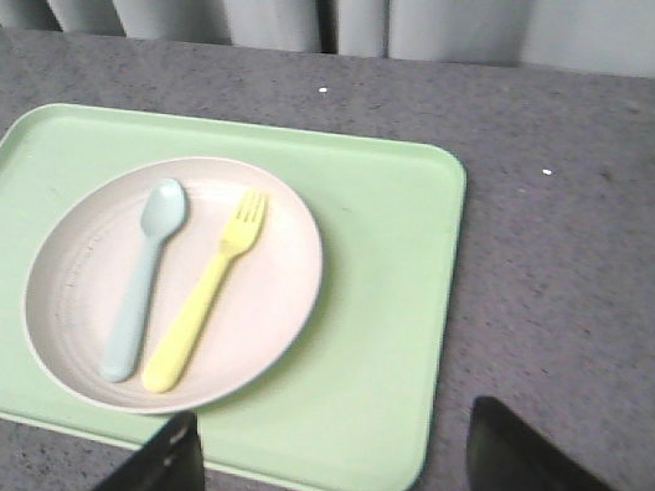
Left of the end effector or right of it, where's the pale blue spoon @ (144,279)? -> That's left.
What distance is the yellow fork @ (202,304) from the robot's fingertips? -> That's about 30.7 centimetres.
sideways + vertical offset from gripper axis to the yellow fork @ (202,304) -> The sideways and vertical offset from the gripper's axis to the yellow fork @ (202,304) is 9.0 centimetres left and 8.6 centimetres down.
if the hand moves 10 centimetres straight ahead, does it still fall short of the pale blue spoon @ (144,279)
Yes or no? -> Yes.
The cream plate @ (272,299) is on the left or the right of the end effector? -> Left, judging by the image.
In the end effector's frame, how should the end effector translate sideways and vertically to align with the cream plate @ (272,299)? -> The alignment correction needed for the cream plate @ (272,299) in the gripper's own frame is 4.4 centimetres left and 8.6 centimetres down.
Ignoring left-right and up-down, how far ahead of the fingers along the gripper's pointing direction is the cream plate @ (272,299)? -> 28.9 centimetres forward.
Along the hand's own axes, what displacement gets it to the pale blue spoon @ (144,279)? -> Shift 13.4 centimetres left, 7.7 centimetres down and 30.4 centimetres forward.
